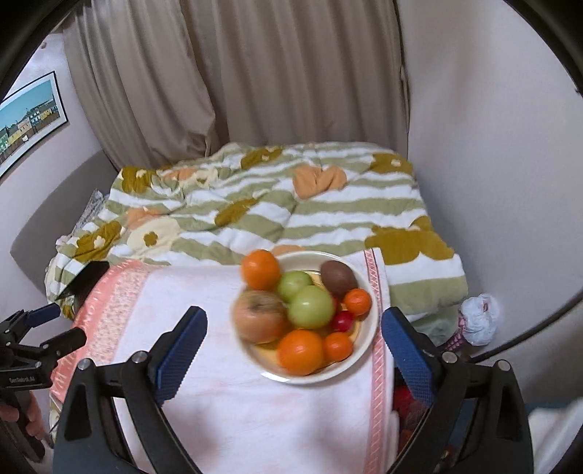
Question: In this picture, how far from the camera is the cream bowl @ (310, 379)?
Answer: 8.7in

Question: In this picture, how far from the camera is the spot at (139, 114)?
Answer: 39.1in

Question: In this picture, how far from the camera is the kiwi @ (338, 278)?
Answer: 11.4in

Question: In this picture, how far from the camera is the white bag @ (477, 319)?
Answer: 18.0in

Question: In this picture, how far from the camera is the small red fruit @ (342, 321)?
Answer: 10.5in

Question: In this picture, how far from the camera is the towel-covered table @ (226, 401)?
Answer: 9.4in

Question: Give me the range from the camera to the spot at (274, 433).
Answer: 8.0in

